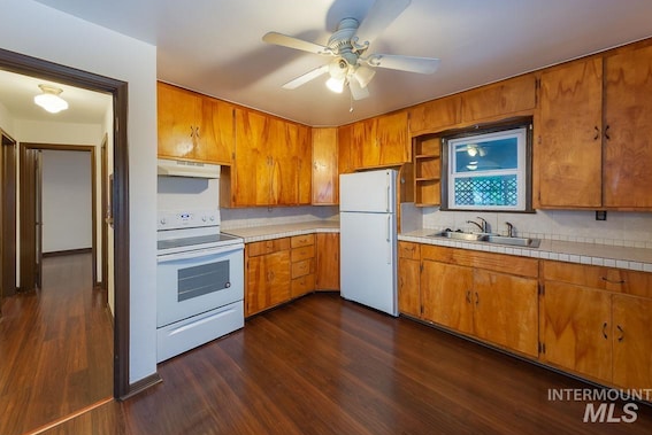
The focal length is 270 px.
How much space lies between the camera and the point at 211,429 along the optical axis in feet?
5.09

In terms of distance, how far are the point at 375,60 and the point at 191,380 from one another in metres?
2.46

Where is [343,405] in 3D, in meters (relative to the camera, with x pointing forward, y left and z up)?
(1.76, -0.10, -1.18)

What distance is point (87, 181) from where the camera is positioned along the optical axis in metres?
6.06

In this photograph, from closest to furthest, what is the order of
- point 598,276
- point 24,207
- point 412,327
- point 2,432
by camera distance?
point 2,432 → point 598,276 → point 412,327 → point 24,207

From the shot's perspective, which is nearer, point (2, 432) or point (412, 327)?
point (2, 432)

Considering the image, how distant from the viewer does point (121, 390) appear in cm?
173

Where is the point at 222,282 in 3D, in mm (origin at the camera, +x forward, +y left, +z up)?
(2535, 979, -607)

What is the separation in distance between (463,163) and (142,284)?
3.21 meters

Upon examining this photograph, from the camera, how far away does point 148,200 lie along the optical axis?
5.94 feet

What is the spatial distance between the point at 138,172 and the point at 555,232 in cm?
343

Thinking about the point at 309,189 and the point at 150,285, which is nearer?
the point at 150,285

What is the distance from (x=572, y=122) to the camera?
2183 millimetres

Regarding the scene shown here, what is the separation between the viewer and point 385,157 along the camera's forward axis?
3.32 m

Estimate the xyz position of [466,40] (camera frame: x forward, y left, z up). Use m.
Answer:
(1.82, -0.92, 1.17)

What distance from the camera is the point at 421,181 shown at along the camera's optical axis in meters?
3.36

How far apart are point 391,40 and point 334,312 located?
8.59 ft

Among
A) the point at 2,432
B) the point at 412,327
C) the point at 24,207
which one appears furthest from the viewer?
the point at 24,207

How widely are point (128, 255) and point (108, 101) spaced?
203 cm

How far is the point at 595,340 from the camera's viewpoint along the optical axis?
1968 millimetres

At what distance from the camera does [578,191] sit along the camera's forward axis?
2192 millimetres

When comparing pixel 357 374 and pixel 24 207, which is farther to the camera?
pixel 24 207

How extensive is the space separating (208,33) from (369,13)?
3.48 ft
